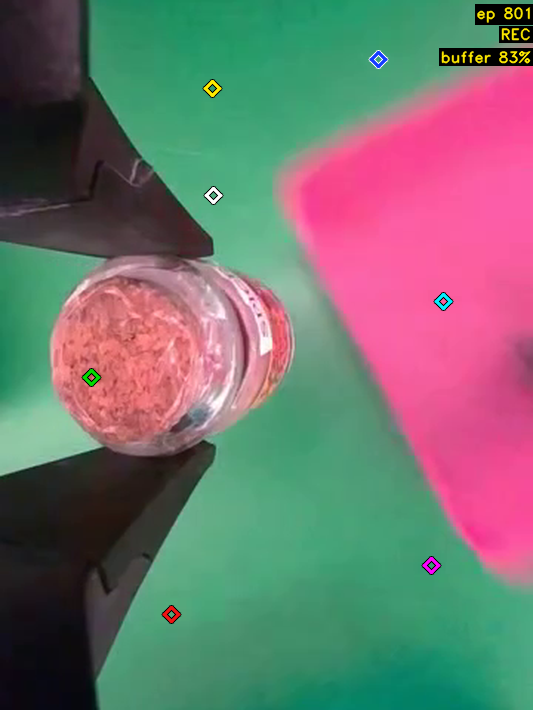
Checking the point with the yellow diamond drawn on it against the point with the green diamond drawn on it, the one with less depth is the point with the green diamond drawn on it.
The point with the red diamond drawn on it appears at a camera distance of 27cm.
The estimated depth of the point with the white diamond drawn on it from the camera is 28cm.
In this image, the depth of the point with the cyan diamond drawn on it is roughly 26cm.
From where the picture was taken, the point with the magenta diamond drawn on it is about 25cm away.
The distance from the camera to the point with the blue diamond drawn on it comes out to 28cm.
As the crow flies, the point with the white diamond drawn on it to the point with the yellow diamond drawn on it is 7cm.
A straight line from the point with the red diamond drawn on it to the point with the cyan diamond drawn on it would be 22cm long.
